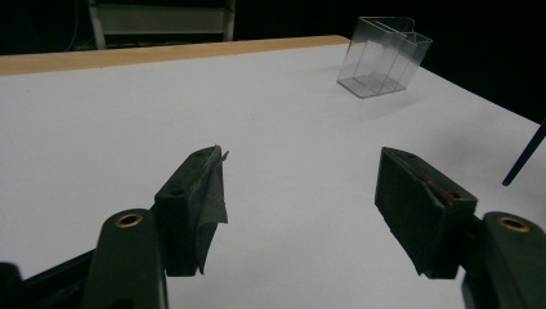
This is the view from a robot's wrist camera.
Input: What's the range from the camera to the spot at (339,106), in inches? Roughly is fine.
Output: About 16 in
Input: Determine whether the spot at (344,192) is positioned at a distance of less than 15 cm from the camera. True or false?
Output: False
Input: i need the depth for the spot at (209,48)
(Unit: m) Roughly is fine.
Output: About 0.51 m
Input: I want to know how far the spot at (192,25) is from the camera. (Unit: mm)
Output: About 1626 mm
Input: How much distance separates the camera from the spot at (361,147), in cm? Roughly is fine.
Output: About 33 cm
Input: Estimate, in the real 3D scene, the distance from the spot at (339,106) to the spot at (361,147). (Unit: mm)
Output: About 90 mm
